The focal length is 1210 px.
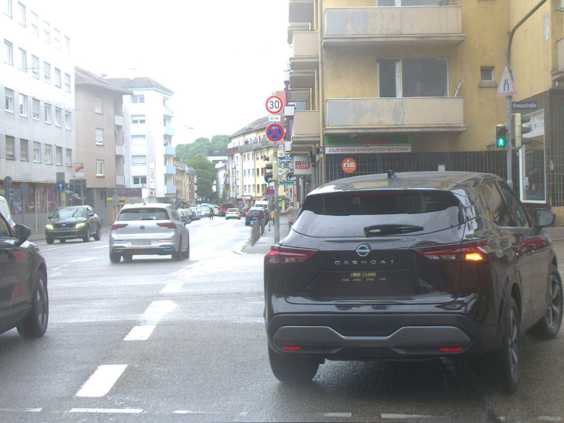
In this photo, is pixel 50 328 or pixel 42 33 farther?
pixel 42 33

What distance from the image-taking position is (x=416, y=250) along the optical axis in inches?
316

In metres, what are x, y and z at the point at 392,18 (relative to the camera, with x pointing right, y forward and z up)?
(3.50, 38.15, 6.05)

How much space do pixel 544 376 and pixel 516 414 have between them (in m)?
1.53

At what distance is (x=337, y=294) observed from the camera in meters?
8.15

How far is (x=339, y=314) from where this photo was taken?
323 inches

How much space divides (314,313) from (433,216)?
105 cm

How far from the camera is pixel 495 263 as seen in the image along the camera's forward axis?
26.0ft

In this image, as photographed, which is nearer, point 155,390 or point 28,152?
point 155,390

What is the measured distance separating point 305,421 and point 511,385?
140cm

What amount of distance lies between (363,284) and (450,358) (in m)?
0.75

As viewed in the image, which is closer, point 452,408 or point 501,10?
point 452,408

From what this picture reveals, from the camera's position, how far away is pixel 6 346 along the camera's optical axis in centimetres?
1181

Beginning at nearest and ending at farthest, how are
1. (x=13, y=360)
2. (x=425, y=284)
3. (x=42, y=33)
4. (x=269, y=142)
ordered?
(x=425, y=284) < (x=13, y=360) < (x=269, y=142) < (x=42, y=33)

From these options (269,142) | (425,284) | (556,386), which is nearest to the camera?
(425,284)

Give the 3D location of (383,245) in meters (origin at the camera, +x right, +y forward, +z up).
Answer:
(0.68, 8.13, -0.23)

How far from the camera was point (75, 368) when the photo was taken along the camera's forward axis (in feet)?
33.8

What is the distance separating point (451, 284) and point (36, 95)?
2802 inches

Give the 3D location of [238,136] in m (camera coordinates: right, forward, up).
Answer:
(-1.37, 37.63, 2.32)

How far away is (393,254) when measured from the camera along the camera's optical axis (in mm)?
8079

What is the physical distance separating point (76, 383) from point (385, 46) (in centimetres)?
3092

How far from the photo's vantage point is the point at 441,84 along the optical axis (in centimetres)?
4278

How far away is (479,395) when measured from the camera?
793cm
